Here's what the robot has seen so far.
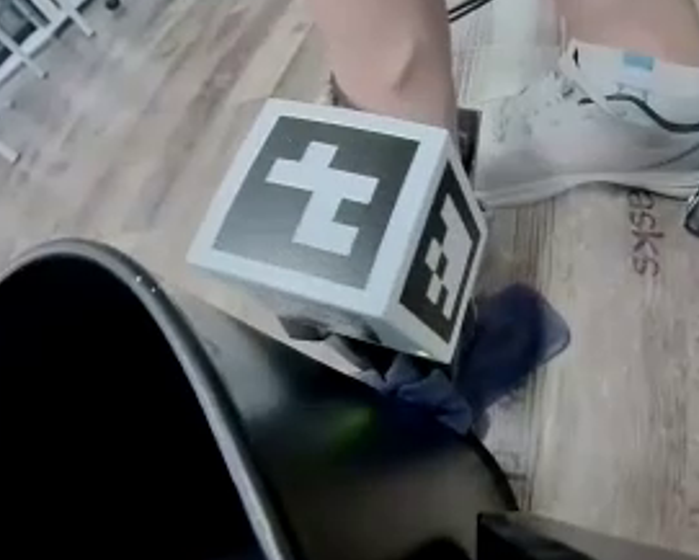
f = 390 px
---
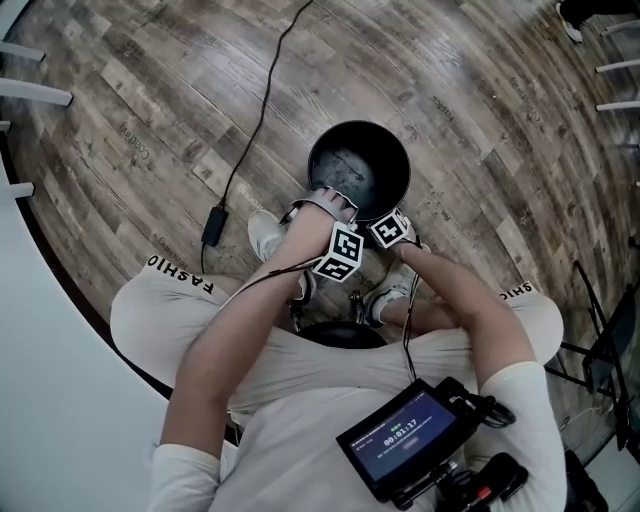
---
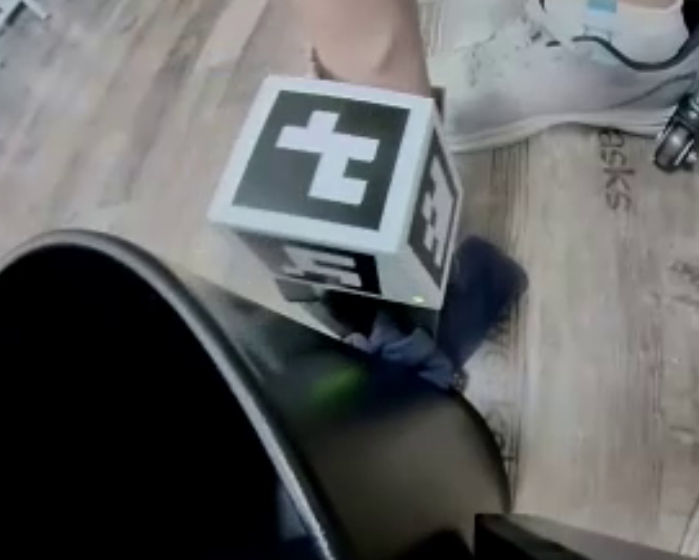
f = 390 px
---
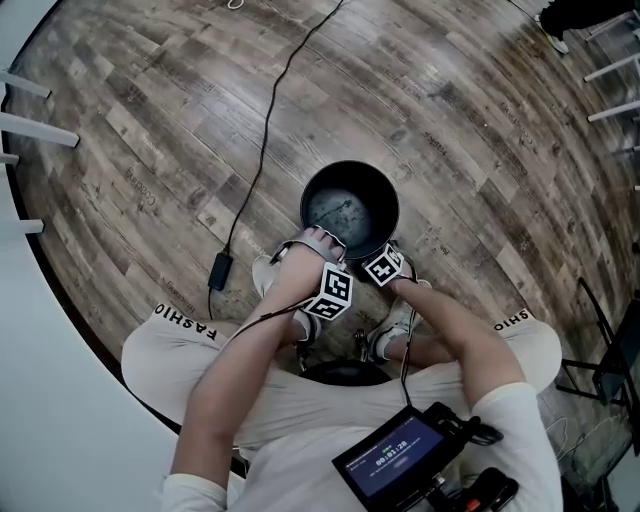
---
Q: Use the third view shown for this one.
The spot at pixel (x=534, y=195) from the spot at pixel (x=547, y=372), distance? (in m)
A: About 0.157m.
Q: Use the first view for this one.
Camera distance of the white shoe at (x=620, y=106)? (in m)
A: 0.213m, roughly.
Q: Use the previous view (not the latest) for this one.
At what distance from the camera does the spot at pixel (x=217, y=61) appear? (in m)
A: Maybe 0.580m.
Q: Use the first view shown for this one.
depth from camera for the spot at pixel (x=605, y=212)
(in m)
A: Looks like 0.290m.
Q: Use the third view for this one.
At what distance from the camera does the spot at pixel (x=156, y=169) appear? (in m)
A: Estimated at 0.547m.
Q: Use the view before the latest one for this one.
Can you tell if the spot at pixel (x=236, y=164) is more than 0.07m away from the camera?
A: Yes.
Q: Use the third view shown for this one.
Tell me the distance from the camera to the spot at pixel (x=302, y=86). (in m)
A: About 0.147m.
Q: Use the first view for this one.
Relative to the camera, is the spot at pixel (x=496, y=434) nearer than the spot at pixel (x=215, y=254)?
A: No.
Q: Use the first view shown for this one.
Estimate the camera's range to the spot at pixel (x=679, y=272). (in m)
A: The depth is 0.241m.
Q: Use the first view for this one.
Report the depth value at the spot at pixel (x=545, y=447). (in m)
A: I'd say 0.238m.
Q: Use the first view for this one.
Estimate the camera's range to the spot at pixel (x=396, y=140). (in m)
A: It's about 0.122m away.
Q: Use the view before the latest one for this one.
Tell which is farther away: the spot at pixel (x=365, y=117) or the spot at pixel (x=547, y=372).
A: The spot at pixel (x=547, y=372), it's more distant.
